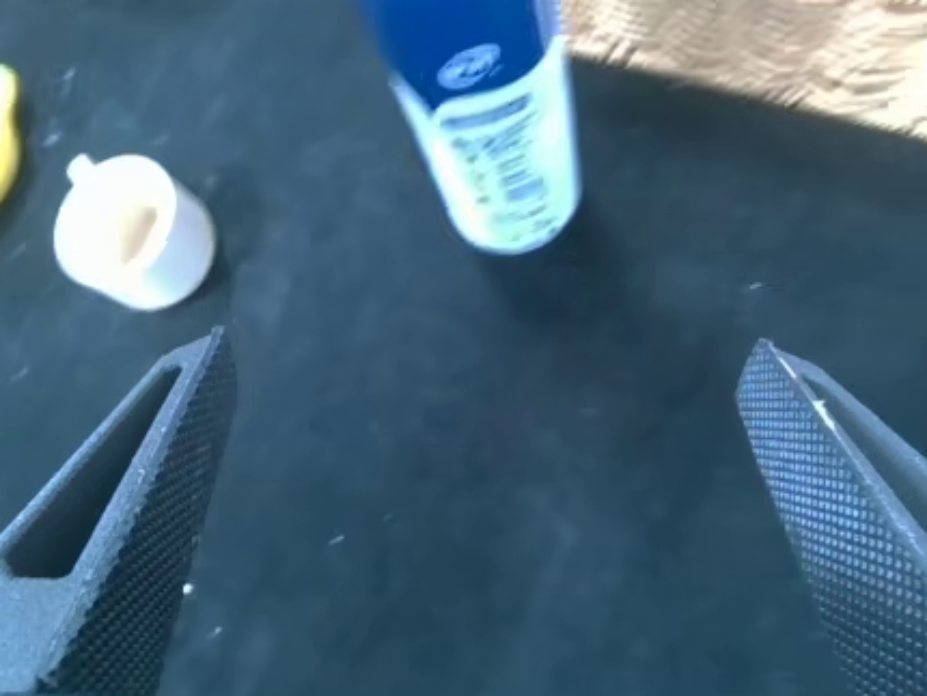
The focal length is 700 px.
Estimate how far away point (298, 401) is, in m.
0.287
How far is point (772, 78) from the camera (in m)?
0.257
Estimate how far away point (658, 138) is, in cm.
27.5
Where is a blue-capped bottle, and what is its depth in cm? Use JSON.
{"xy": [483, 108], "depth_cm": 18.7}
